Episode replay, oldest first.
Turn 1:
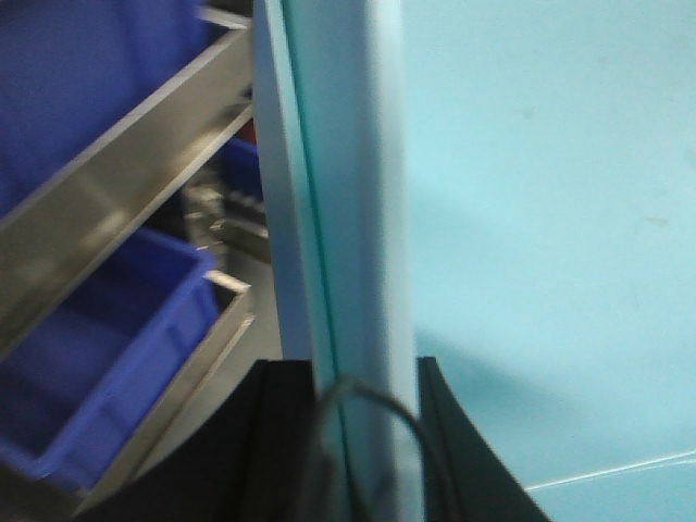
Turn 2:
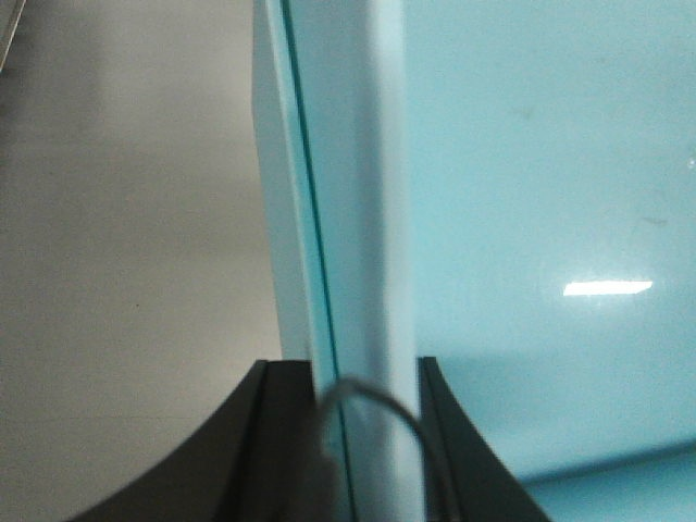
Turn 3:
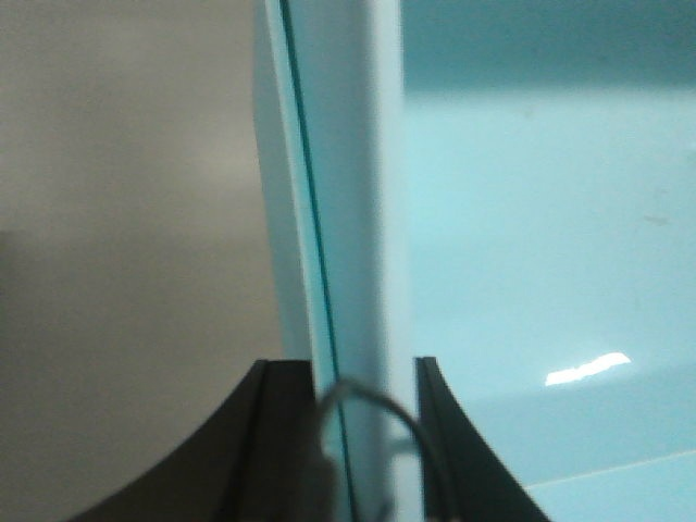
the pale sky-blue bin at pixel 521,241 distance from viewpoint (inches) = 7.9
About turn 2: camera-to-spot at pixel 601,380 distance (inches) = 6.1
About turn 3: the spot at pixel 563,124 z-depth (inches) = 8.1
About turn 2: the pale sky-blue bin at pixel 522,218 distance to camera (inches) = 5.8
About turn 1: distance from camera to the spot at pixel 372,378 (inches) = 3.2
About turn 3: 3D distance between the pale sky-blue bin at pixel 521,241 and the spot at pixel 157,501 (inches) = 6.6
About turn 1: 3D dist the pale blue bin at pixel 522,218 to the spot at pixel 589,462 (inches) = 4.3
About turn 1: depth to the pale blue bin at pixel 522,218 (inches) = 7.7
